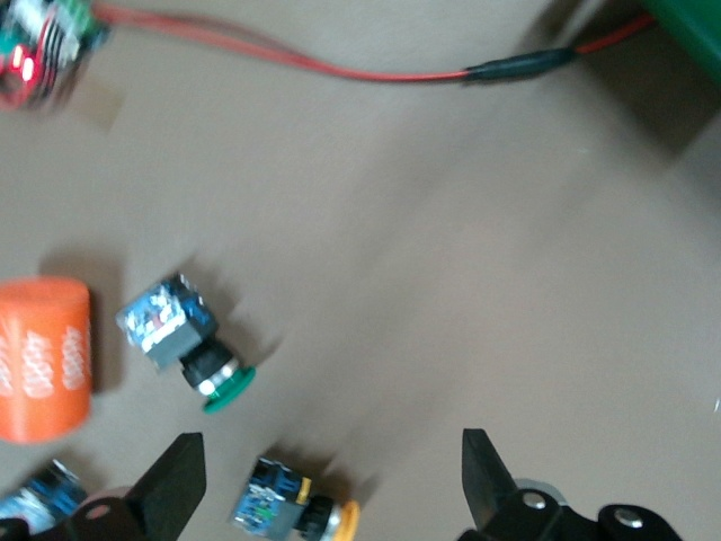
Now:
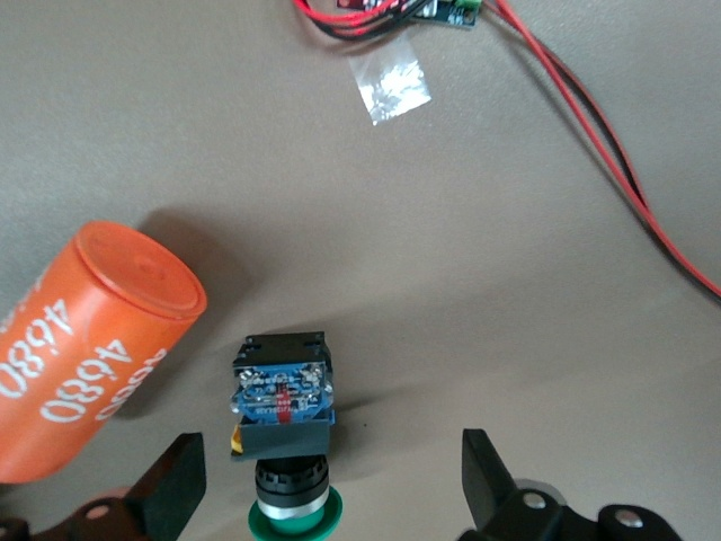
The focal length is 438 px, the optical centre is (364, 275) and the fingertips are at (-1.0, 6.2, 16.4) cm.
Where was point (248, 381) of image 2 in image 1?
[129, 322]
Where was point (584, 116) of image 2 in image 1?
[214, 36]
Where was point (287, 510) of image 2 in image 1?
[209, 382]
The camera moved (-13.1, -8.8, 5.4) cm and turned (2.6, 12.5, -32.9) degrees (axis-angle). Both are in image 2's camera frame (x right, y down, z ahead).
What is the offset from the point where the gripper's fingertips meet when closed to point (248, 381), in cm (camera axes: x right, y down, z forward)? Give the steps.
In image 1: (129, 322)
Lens distortion: small
Corrected for the turn = (129, 322) rotated by (-2.6, -12.5, 32.9) degrees = (2, 163)
Disparity in x = 2 − 248 = -246 px
Pixels from centre = 2 − 364 = -362 px
Depth = (focal length × move right − pixels from centre × move ahead) ÷ disparity = (438 × (-13.1) − (-362) × 5.4) ÷ (-246) = (-5737.8 − (-1954.8)) ÷ (-246) = -3783 ÷ (-246) = 15.4 cm
Right of the camera = (x − centre x) × depth ÷ focal length = (248 − 364) × 15.4 ÷ 438 = -4.1 cm
Down from the camera = (y − centre y) × depth ÷ focal length = (381 − 275) × 15.4 ÷ 438 = 3.7 cm
Offset = (right, down, depth) − fingertips = (-4.1, 3.7, 15.4) − (-1.0, 6.2, 16.4) = (-3.1, -2.5, -1.0) cm
Is that point where the fingertips would close? no
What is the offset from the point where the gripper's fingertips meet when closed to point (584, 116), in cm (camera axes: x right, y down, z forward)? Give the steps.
In image 1: (214, 36)
Lens distortion: small
Corrected for the turn = (214, 36) rotated by (-2.6, -12.5, 32.9) degrees = (271, -25)
Disparity in x = 271 − 584 = -313 px
Pixels from centre = 271 − 364 = -93 px
Depth = (focal length × move right − pixels from centre × move ahead) ÷ disparity = (438 × (-13.1) − (-93) × 5.4) ÷ (-313) = (-5737.8 − (-502.2)) ÷ (-313) = -5235.6 ÷ (-313) = 16.7 cm
Right of the camera = (x − centre x) × depth ÷ focal length = (584 − 364) × 16.7 ÷ 438 = 8.4 cm
Down from the camera = (y − centre y) × depth ÷ focal length = (116 − 275) × 16.7 ÷ 438 = -6.1 cm
Offset = (right, down, depth) − fingertips = (8.4, -6.1, 16.7) − (-1.0, 6.2, 16.4) = (9.4, -12.3, 0.3) cm
Is that point where the fingertips would close? no
